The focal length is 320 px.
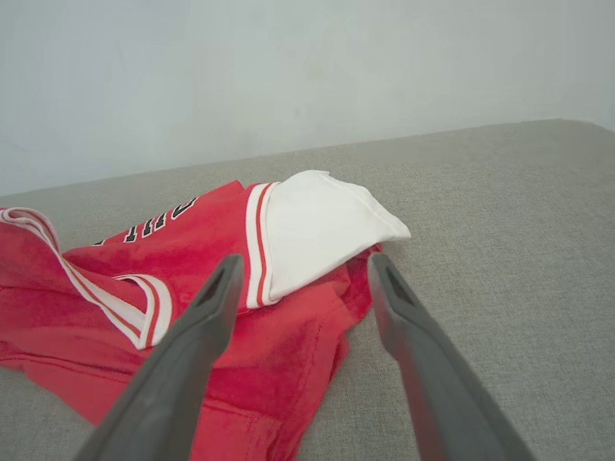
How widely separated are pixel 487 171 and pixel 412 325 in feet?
0.98

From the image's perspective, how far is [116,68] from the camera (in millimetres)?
509

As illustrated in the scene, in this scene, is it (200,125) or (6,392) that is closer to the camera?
(6,392)

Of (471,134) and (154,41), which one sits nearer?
(471,134)

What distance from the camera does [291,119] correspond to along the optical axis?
0.55m

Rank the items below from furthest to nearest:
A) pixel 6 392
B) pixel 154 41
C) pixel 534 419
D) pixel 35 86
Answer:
1. pixel 35 86
2. pixel 154 41
3. pixel 6 392
4. pixel 534 419

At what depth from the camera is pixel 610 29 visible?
435mm

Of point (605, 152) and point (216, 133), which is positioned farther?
point (216, 133)

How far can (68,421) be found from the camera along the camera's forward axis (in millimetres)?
200

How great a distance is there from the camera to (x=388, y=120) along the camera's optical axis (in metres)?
0.55

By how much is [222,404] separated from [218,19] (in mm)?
504

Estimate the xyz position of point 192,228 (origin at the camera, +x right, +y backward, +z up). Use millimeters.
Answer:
(-97, -268, 1)

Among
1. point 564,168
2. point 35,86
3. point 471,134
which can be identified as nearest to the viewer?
point 564,168

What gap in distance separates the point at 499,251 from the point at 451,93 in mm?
378

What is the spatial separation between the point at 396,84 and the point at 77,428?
1.844 feet

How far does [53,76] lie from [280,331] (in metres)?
0.62

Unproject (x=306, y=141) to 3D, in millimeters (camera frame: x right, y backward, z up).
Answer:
(-2, -580, 164)

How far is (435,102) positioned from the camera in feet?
1.71

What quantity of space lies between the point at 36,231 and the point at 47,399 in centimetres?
11.9

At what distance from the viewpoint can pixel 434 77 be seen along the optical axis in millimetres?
498

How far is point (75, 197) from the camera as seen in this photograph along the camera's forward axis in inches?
16.66

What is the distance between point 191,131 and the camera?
57.6 cm

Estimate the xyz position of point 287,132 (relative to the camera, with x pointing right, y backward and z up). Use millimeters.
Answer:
(-35, -570, 178)
